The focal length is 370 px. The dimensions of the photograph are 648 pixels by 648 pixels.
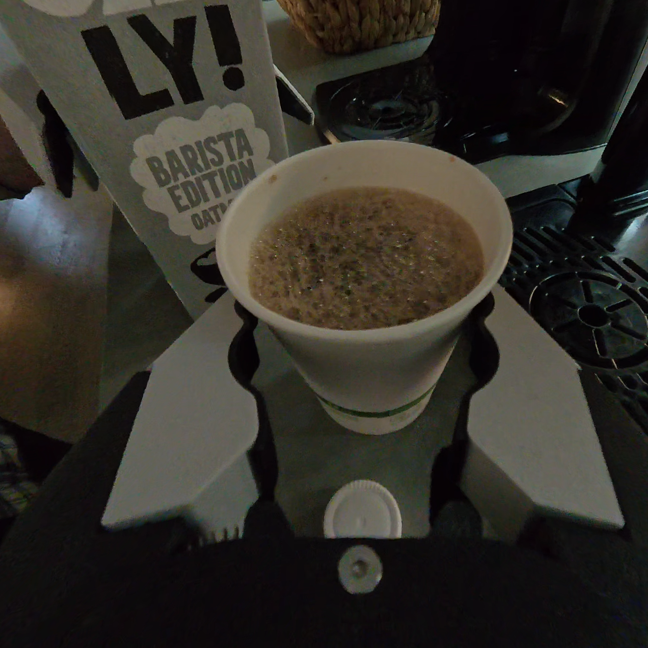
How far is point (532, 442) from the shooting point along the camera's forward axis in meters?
0.068

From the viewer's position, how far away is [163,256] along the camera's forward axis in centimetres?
18.3

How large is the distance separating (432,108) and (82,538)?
38.1 cm

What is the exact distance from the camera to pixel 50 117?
14.8 centimetres

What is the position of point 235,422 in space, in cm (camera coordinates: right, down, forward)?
(-1.7, 2.0, 7.8)

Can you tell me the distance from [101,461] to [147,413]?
1.1 cm

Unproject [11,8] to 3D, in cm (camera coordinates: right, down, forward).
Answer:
(-8.1, -8.4, 10.6)

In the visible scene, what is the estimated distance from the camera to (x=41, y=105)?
0.148 meters

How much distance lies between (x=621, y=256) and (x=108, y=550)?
258mm

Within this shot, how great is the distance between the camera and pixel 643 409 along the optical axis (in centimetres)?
14.9

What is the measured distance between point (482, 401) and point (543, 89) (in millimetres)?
324

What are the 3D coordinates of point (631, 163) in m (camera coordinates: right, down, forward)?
(0.184, -0.095, 0.197)

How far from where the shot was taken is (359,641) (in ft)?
0.145

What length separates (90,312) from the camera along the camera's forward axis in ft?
5.827

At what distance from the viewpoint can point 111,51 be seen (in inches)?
4.74

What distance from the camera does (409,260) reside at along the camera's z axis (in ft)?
0.400
